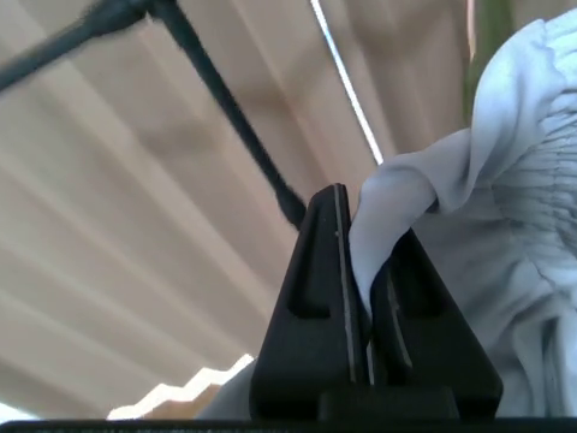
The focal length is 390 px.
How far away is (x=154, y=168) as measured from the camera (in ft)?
2.26

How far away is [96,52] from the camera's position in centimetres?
55.9

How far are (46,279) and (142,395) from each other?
57.3 cm

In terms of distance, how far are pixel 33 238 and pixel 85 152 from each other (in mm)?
238

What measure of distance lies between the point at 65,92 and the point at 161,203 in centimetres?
23.3

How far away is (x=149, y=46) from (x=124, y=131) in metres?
0.15

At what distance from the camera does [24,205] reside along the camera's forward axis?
71.8 cm

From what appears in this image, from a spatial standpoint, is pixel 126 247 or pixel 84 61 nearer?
pixel 84 61

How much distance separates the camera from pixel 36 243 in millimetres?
778

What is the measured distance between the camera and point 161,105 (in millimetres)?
611

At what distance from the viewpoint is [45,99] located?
596 millimetres

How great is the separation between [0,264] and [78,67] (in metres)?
0.47

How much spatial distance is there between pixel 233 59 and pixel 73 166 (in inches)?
12.81

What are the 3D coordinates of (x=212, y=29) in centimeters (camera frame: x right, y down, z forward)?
(-10.3, -25.8, 54.7)

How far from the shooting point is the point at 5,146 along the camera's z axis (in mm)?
643

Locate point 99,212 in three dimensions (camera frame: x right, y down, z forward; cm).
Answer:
(-34.1, -0.8, 74.0)

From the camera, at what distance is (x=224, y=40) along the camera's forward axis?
557 mm

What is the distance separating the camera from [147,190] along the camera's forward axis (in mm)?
717

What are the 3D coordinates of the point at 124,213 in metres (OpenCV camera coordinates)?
(-0.299, -0.006, 0.746)
